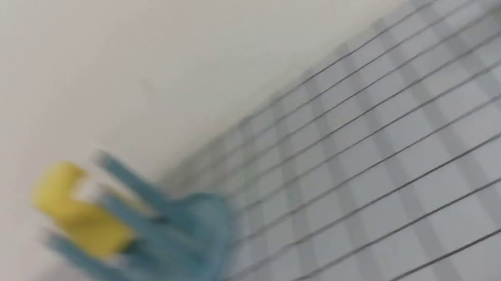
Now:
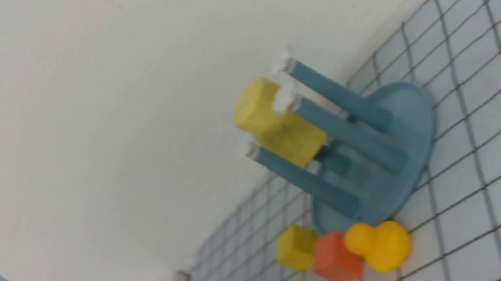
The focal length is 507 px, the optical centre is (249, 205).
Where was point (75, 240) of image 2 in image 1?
out of view
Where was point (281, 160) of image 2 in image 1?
[79, 250]
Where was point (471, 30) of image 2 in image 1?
[270, 157]
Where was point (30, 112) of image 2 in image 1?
out of view
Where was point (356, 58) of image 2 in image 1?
[172, 160]
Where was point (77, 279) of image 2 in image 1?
out of view
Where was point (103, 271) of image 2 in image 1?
out of view
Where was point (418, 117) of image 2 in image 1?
[219, 225]
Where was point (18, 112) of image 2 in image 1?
out of view
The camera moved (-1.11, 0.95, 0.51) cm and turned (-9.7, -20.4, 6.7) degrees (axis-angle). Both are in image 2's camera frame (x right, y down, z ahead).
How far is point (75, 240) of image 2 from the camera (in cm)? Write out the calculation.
In image 1: out of view, so can't triangulate
Depth ≈ 82.9 cm
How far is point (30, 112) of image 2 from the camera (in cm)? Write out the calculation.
In image 1: out of view, so can't triangulate
Depth ≈ 64.0 cm
